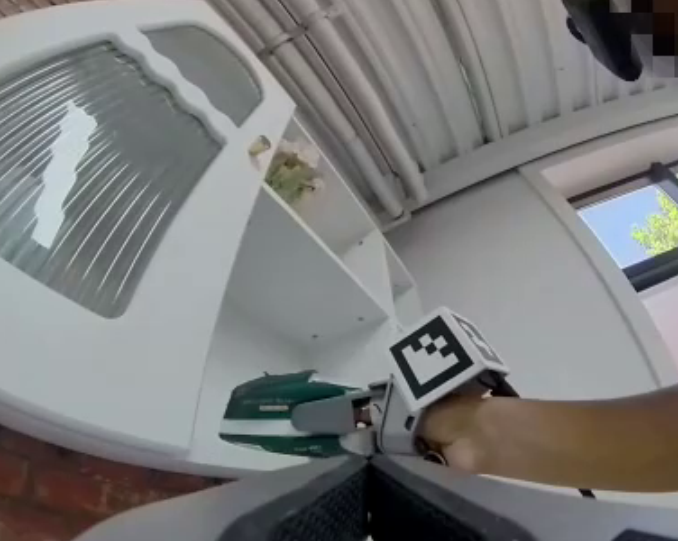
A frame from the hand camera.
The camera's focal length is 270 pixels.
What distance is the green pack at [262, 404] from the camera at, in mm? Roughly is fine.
280

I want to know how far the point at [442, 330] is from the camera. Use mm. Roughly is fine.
201

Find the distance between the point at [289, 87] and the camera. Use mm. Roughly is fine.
1153

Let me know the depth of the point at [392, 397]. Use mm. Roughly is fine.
199

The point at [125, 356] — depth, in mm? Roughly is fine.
132

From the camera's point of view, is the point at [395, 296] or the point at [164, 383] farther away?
point at [395, 296]

